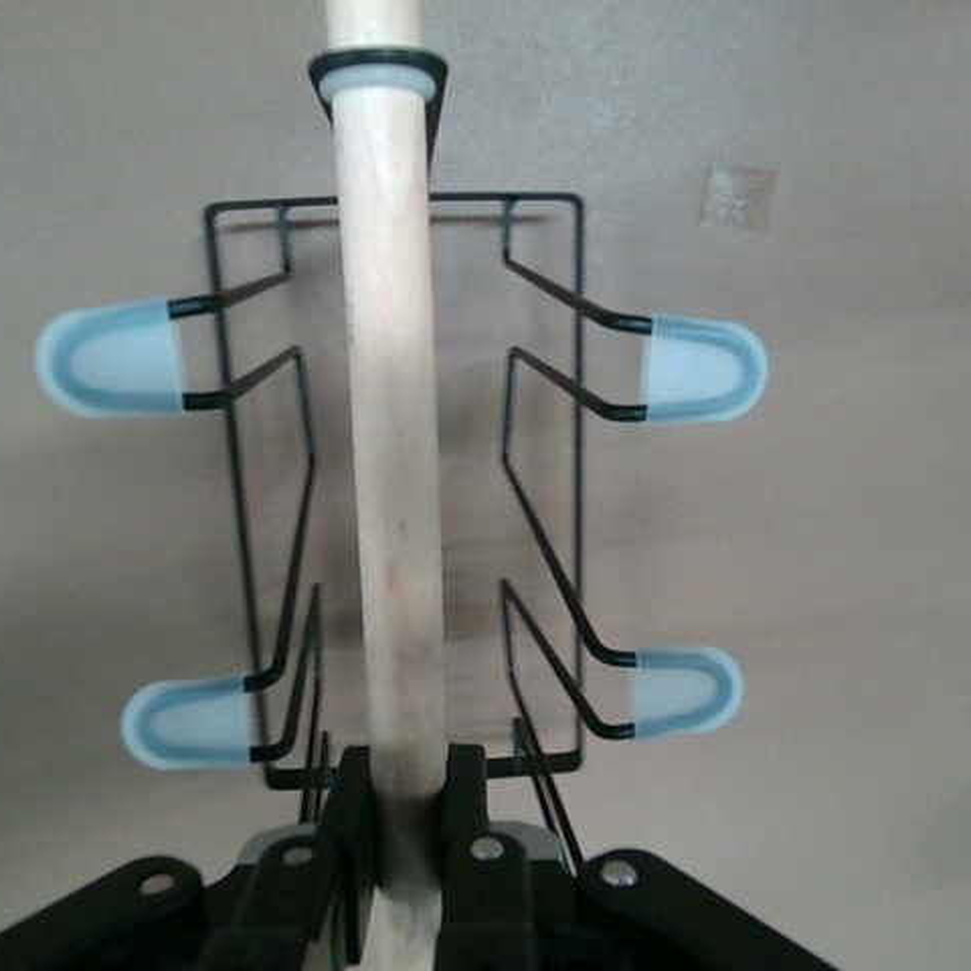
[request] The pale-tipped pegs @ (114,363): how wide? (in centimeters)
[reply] 2.3 cm
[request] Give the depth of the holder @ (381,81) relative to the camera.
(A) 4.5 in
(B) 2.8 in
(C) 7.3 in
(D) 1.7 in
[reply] A
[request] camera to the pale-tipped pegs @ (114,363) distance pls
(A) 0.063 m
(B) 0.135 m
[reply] B
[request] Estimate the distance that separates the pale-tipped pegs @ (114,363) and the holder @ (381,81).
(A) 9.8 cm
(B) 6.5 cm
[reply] B
